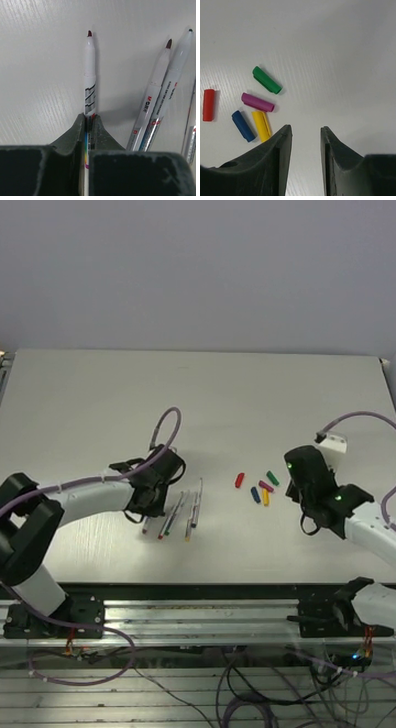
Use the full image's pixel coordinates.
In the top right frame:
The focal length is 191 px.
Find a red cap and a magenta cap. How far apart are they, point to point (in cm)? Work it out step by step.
Red cap: pixel (208, 105), depth: about 24.3 cm
Magenta cap: pixel (258, 102), depth: about 23.8 cm
Difference in the image plane: about 6.5 cm
Depth difference = 24.3 - 23.8 = 0.5 cm
Distance = sqrt(difference in the image plane^2 + depth difference^2) = sqrt(6.5^2 + 0.5^2) = 6.5 cm
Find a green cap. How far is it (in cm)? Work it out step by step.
Location: (266, 79)
Edge pixels: (253, 69), (278, 92)
Size in pixels = sqrt((278 - 253)^2 + (92 - 69)^2) = 34 px
Physical size: about 4.2 cm
Depth = focal length * physical size / size in pixels = 191 * 4.2 / 34 = 23.6 cm
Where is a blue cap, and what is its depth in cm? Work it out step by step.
Location: (243, 126)
Edge pixels: (234, 112), (251, 140)
Size in pixels = sqrt((251 - 234)^2 + (140 - 112)^2) = 33 px
Physical size: about 4.1 cm
Depth = focal length * physical size / size in pixels = 191 * 4.1 / 33 = 23.7 cm
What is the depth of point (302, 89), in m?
0.241
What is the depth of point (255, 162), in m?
0.077
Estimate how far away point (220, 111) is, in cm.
24.9
